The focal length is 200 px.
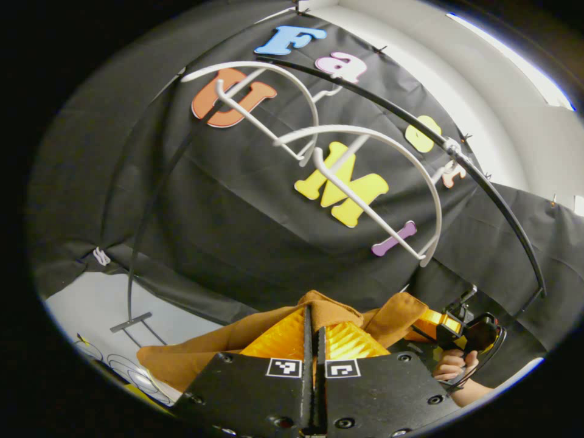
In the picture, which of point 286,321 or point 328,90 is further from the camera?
point 328,90

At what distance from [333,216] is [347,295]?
512 millimetres

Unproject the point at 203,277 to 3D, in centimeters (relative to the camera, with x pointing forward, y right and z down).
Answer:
(91.0, -47.5, 34.2)

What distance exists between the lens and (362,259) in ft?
2.747

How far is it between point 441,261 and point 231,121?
1.213 metres

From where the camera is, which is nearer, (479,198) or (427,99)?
(427,99)

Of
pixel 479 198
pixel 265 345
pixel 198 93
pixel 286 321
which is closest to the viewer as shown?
pixel 265 345

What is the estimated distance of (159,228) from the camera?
2.441ft

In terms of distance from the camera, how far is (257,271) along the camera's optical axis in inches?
33.49

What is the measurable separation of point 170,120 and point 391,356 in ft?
2.887

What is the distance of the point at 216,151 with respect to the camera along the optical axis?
62.0 centimetres

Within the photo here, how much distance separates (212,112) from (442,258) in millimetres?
1167

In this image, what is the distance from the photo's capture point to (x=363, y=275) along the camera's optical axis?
0.873 metres

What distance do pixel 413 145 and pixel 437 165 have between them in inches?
6.80

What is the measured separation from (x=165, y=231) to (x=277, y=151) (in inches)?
24.85

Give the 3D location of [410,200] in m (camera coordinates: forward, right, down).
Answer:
(0.738, 0.515, -0.097)

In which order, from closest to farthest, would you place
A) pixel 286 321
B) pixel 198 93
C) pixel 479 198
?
pixel 286 321 < pixel 198 93 < pixel 479 198

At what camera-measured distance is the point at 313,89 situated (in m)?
0.594

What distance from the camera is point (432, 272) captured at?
80.1cm

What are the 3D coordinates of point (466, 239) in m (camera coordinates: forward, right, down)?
(0.757, 0.962, 0.130)

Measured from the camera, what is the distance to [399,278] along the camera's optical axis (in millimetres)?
893

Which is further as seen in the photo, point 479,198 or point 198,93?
point 479,198

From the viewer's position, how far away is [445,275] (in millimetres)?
787
